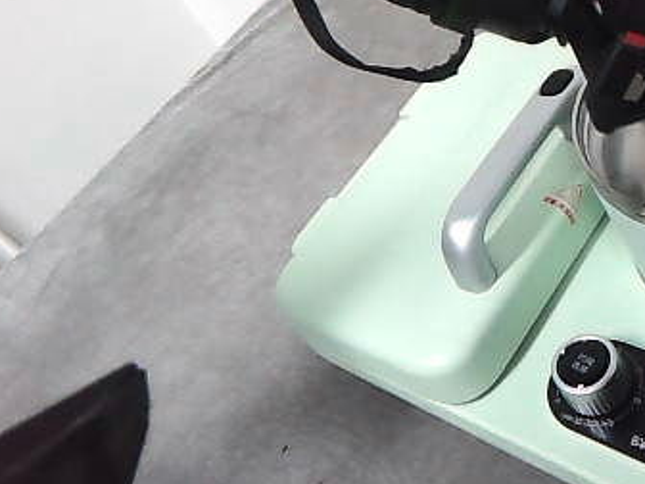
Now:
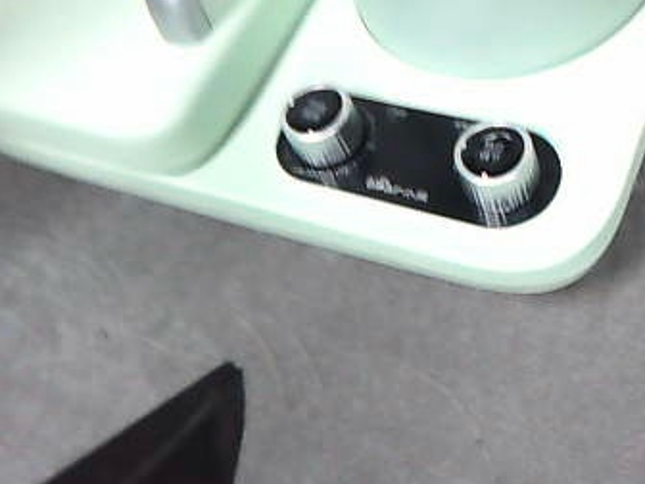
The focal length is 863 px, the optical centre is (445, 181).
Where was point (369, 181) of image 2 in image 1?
[633, 438]
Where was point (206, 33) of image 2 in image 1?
[492, 279]
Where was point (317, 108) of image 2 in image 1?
[586, 362]
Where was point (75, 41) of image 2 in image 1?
[387, 274]
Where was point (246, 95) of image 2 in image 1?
[525, 332]
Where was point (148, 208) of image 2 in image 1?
[437, 419]
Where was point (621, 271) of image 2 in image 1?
out of view
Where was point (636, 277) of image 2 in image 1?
out of view
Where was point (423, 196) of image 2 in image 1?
out of view
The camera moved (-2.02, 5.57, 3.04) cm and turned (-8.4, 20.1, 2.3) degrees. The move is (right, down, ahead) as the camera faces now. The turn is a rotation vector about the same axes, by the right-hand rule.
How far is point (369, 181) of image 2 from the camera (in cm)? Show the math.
Match in image 1: (633, 438)
Lens distortion: small
Corrected for the turn = (633, 438) rotated by (8.4, -20.1, -2.3) degrees = (332, 300)
Disparity in y = 300 − 181 = 119 px
Pixels from centre = 300 − 181 = 119 px
Depth = (focal length × move down − pixels from centre × move ahead) / disparity = (863 × 5.57 − 119 × 3.04) / 119 = (4806.91 − 361.76) / 119 = 4445.15 / 119 = 37.4 cm
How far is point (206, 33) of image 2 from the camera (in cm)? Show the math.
Match in image 1: (492, 279)
Lens distortion: small
Corrected for the turn = (492, 279) rotated by (8.4, -20.1, -2.3) degrees = (183, 157)
Disparity in y = 157 − 33 = 124 px
Pixels from centre = 157 − 181 = -24 px
Depth = (focal length × move down − pixels from centre × move ahead) / disparity = (863 × 5.57 − (-24) × 3.04) / 124 = (4806.91 − (-72.96)) / 124 = 4879.87 / 124 = 39.4 cm
